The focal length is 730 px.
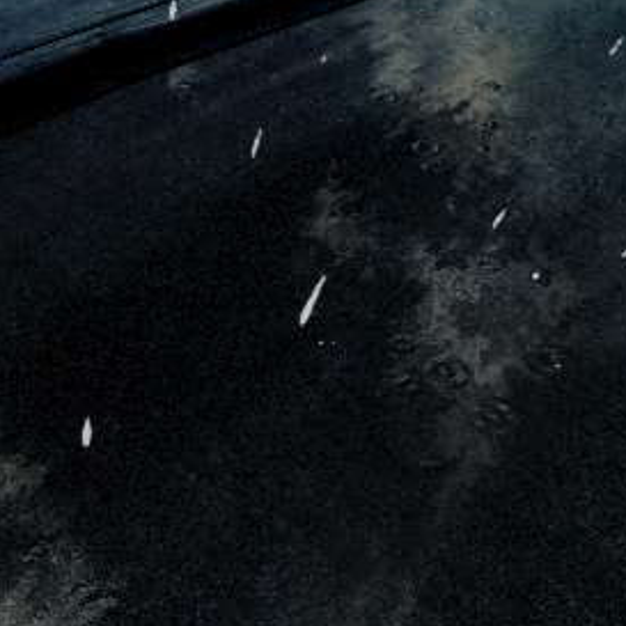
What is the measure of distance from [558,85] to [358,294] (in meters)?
3.74

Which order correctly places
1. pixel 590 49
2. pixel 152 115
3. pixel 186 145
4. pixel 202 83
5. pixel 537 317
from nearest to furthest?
pixel 537 317 → pixel 186 145 → pixel 152 115 → pixel 202 83 → pixel 590 49

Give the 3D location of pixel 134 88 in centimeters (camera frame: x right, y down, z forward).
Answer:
(-175, -215, 730)

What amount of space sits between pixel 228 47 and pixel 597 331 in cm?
525

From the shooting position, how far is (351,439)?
386 centimetres

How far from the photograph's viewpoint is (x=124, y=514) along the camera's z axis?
348 cm

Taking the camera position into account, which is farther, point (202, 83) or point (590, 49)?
point (590, 49)

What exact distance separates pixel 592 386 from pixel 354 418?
137 centimetres

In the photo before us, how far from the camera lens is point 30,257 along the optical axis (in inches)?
202

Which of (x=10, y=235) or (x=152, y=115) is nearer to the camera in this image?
(x=10, y=235)

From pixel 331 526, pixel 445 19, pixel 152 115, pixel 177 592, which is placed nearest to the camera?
pixel 177 592

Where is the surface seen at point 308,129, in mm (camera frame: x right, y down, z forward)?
(-49, -1577, 6597)

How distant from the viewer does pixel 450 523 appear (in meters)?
3.45

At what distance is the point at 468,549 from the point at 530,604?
36 cm

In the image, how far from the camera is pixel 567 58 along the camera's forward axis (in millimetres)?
7733

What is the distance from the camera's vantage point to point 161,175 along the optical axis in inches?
236

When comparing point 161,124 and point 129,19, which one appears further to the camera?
point 129,19

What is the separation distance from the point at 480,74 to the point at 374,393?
14.8 feet

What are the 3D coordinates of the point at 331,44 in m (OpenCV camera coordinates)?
(0.18, -2.81, 8.10)

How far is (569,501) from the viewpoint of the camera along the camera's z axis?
11.6 feet

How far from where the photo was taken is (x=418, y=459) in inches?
148

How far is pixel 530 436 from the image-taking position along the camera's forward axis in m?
3.87

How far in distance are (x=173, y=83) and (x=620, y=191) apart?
4.25 metres
